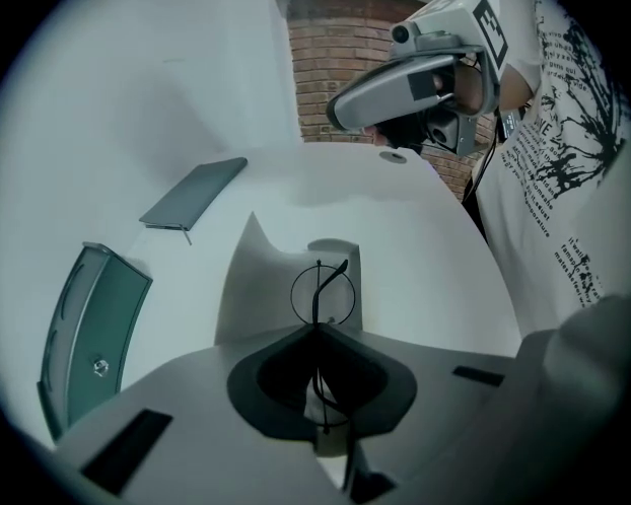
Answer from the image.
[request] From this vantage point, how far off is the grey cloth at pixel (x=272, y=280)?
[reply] 153 millimetres
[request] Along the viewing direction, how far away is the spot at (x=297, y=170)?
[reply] 283 millimetres
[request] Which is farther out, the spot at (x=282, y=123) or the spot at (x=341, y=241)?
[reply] the spot at (x=282, y=123)
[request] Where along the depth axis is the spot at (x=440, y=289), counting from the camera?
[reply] 135 millimetres
